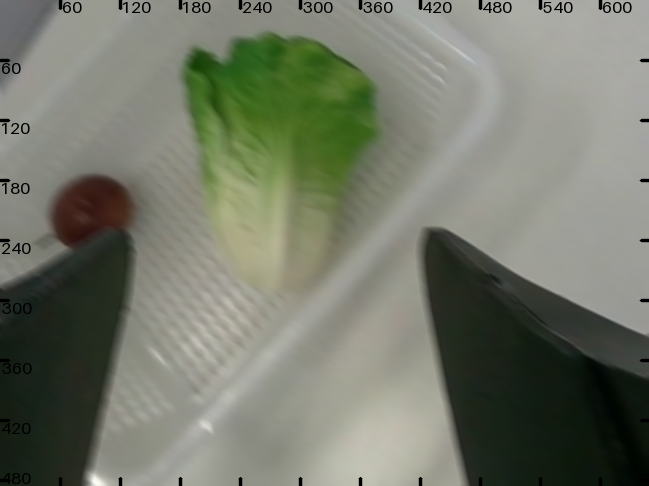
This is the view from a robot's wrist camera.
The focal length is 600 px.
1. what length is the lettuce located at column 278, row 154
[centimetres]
16.5 cm
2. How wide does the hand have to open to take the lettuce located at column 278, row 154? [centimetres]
11.8 cm
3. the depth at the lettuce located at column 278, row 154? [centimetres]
38.4 cm
